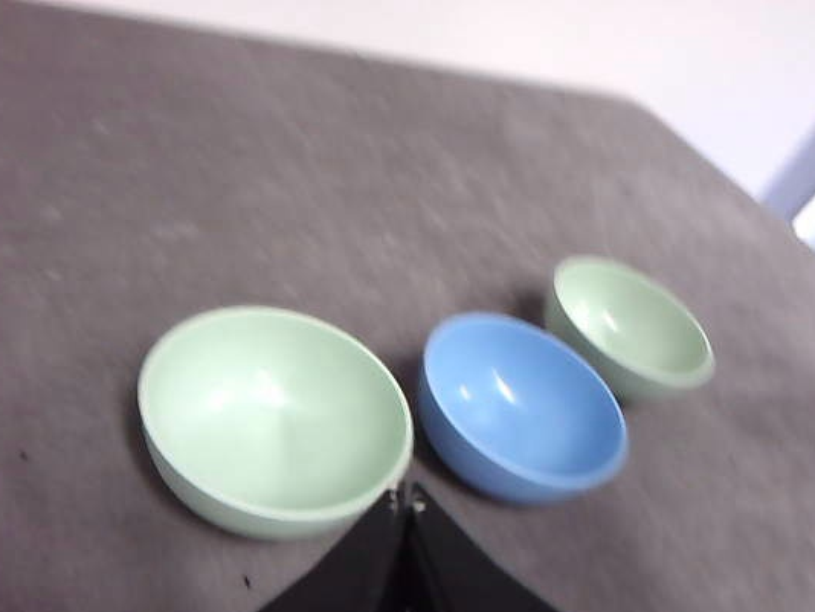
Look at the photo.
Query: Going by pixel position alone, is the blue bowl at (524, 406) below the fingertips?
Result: no
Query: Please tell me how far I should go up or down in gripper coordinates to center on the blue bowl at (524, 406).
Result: 12.5 cm down
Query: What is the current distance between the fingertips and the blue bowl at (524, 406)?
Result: 37.2 cm
